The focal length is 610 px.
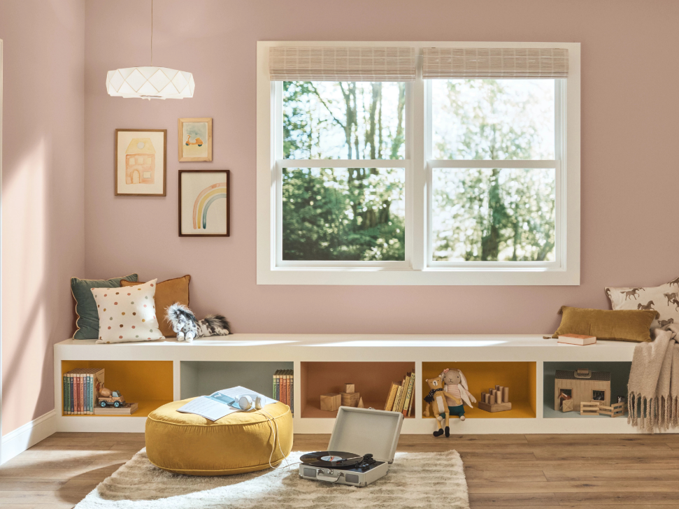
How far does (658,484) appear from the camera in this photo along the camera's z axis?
2759 mm

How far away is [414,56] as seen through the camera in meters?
3.99

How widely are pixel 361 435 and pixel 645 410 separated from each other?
5.92 ft

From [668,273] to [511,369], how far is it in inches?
48.2

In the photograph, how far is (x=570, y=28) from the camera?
13.2 feet

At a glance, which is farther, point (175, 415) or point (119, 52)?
point (119, 52)

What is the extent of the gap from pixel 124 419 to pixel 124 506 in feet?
4.02

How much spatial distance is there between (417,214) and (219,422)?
6.45 feet

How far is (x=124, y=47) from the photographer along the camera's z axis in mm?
4083

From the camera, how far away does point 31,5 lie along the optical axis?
3401 millimetres

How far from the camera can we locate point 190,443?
9.08 ft

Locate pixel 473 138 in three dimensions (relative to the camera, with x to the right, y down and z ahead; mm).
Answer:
(908, -783, 4135)

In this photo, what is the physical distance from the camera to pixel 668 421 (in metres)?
3.52

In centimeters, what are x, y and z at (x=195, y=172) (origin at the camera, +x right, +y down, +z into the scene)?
(-96, -55, 408)

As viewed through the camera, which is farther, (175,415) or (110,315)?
(110,315)

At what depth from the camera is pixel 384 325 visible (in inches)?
160

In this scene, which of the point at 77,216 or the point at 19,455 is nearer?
the point at 19,455

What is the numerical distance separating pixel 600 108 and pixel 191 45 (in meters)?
2.73

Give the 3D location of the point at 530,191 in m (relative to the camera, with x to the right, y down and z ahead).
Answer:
(1.30, -0.42, 4.15)

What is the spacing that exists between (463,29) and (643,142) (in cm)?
140

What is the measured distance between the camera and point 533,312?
159 inches
